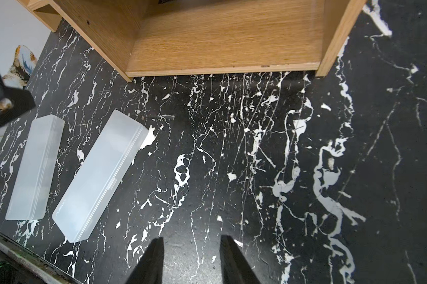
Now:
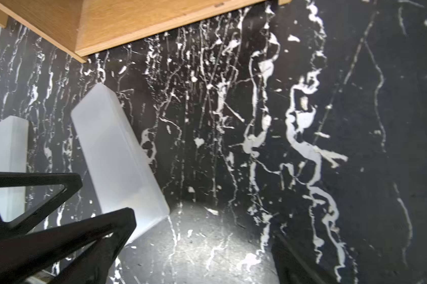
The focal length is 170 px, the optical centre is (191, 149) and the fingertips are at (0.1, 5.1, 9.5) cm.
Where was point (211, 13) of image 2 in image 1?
[256, 70]
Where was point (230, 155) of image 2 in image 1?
[260, 195]
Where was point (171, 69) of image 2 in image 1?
[212, 106]
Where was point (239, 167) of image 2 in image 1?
[267, 207]
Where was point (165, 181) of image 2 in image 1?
[194, 205]
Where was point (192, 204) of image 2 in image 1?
[218, 232]
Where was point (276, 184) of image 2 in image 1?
[300, 229]
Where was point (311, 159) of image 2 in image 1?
[334, 214]
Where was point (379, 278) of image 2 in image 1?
out of view
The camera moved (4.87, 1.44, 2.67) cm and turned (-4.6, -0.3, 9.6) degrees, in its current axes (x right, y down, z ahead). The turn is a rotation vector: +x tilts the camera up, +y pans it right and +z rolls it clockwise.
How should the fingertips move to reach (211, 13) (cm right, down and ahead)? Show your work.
Match in image 1: (256, 70)
Lens distortion: small
With the camera's turn undone = (256, 70) rotated by (4.6, 0.3, -9.6) degrees = (244, 42)
Shift in x = 244 − 211 = 33 px
Pixels from centre = 244 − 191 = 53 px
Depth = (focal length × move right − pixels from centre × move ahead) / shift = (170 × 4.87 − 53 × 2.67) / 33 = (827.9 − 141.51) / 33 = 686.39 / 33 = 20.8 cm
Right of the camera ≈ 2.5 cm
Down from the camera ≈ -15.6 cm
Offset = (right, down, depth) − fingertips = (2.5, -15.6, 20.8) − (0.1, 5.1, 9.5) = (2.4, -20.7, 11.3) cm
Between the fingers? no
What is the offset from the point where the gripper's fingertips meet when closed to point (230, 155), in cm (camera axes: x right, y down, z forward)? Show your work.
Match in image 1: (260, 195)
Lens distortion: small
With the camera's turn undone = (260, 195) rotated by (4.6, 0.3, -9.6) degrees = (265, 169)
Shift in x = 265 − 230 = 35 px
Pixels from centre = 265 − 191 = 74 px
Depth = (focal length × move right − pixels from centre × move ahead) / shift = (170 × 4.87 − 74 × 2.67) / 35 = (827.9 − 197.58) / 35 = 630.32 / 35 = 18.0 cm
Right of the camera = (x − centre x) × depth / focal length = (230 − 191) × 18.0 / 170 = 4.1 cm
Down from the camera = (y − centre y) × depth / focal length = (155 − 149) × 18.0 / 170 = 0.6 cm
Offset = (right, down, depth) − fingertips = (4.1, 0.6, 18.0) − (0.1, 5.1, 9.5) = (4.0, -4.5, 8.5) cm
Between the fingers? no
